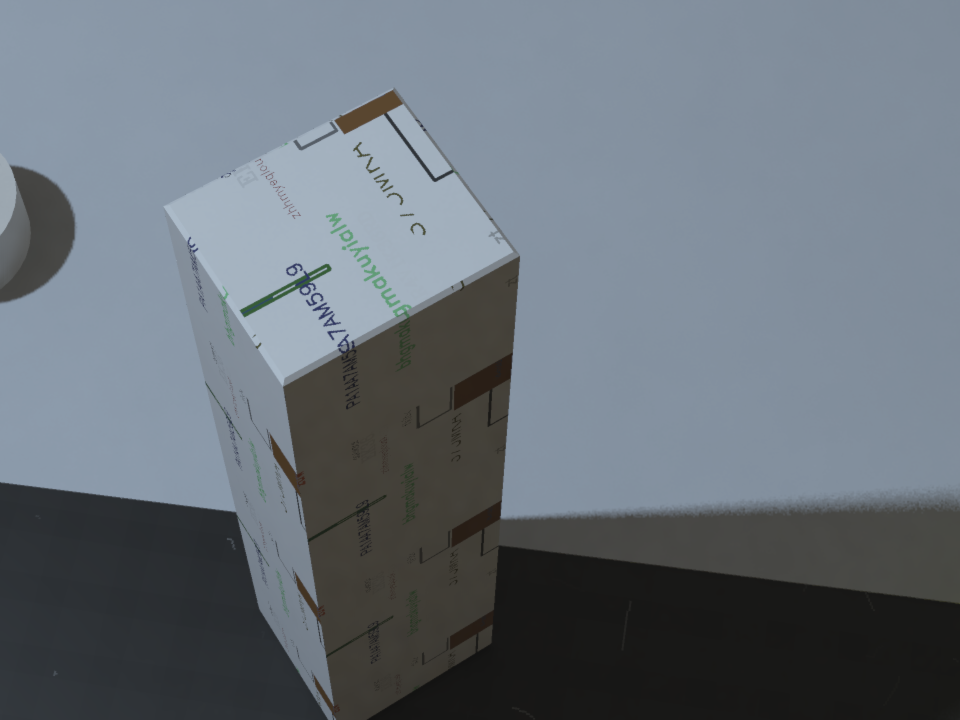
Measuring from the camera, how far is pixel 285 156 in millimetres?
324

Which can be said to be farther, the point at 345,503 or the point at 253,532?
the point at 253,532

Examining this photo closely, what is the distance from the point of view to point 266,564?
1.426ft

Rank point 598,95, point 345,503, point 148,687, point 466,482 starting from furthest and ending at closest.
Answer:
point 598,95 > point 148,687 > point 466,482 > point 345,503

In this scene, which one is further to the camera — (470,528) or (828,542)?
(828,542)

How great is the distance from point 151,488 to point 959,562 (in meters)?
0.208

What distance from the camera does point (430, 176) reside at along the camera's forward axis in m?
0.322

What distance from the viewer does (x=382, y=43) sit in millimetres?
572

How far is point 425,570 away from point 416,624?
30 mm

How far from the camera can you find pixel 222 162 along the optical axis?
0.553 meters

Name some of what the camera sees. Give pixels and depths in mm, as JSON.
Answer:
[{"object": "box", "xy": [358, 395], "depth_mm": 324}]

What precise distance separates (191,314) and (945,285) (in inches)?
10.26

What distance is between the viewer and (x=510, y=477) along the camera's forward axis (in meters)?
0.511

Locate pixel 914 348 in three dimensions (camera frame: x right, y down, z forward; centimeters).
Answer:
(11.7, -0.3, 53.0)

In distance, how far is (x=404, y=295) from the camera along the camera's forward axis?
1.024 ft

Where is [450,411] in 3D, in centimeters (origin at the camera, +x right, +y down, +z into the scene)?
(-0.5, 0.9, 35.3)

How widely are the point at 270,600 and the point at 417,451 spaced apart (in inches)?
4.59

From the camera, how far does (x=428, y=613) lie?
44.0 cm
